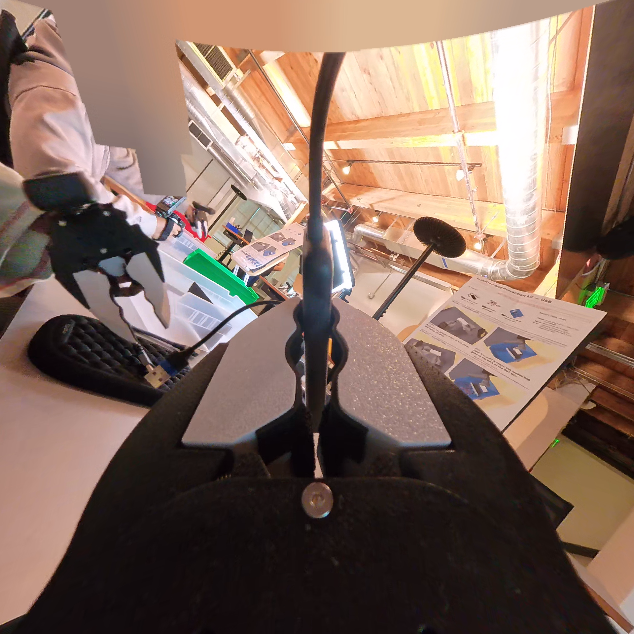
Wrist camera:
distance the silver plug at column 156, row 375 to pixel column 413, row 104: 3.808 meters
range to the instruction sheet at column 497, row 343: 0.598 meters
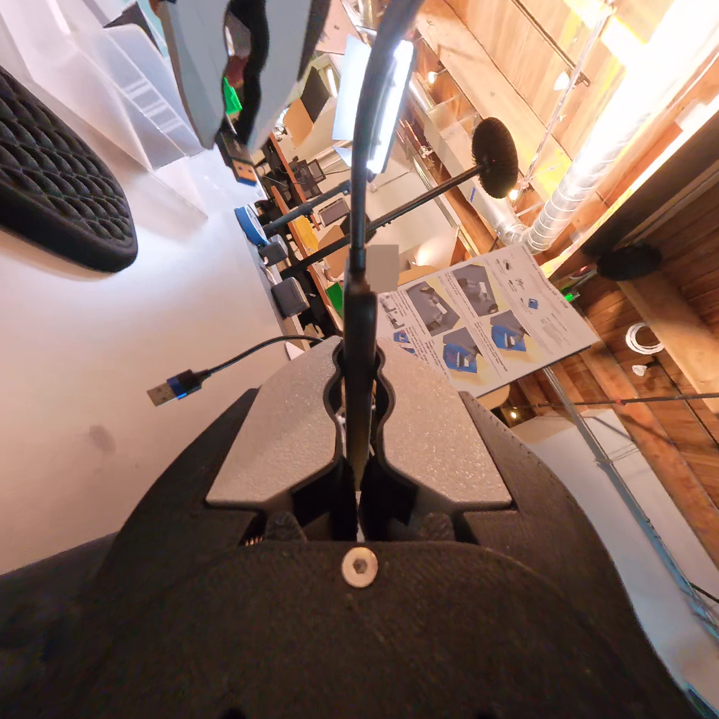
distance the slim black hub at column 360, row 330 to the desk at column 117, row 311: 0.219 meters
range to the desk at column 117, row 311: 0.224 meters
